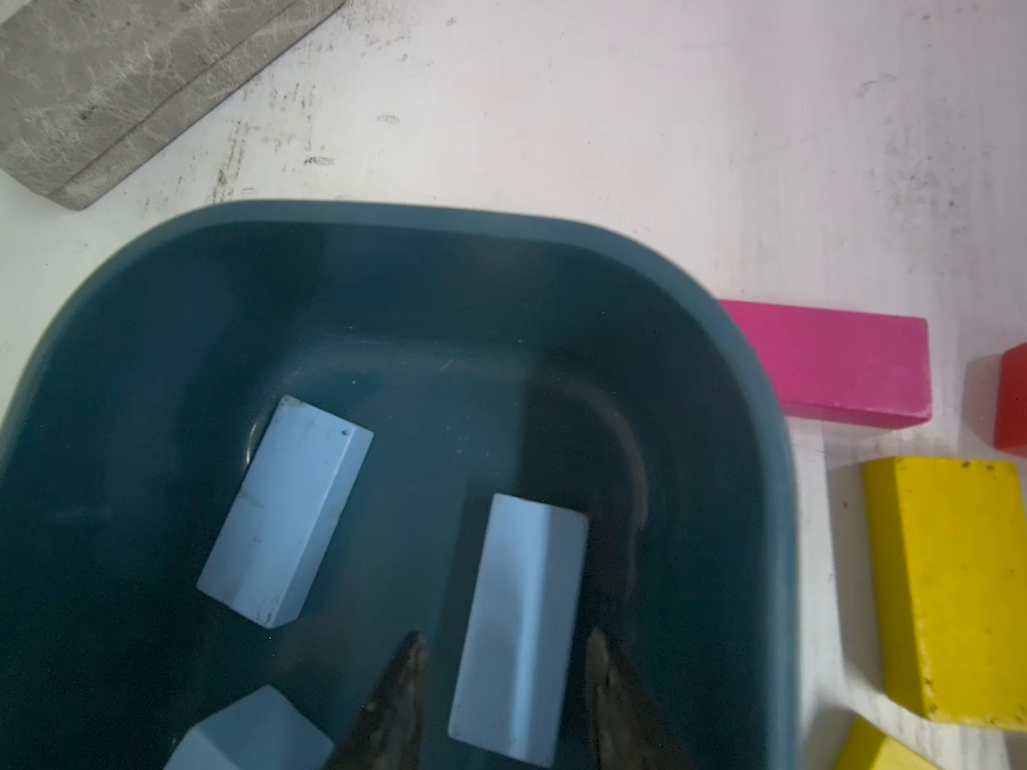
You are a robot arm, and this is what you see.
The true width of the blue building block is 1.1 inches.
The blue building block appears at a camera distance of 4.9 inches.
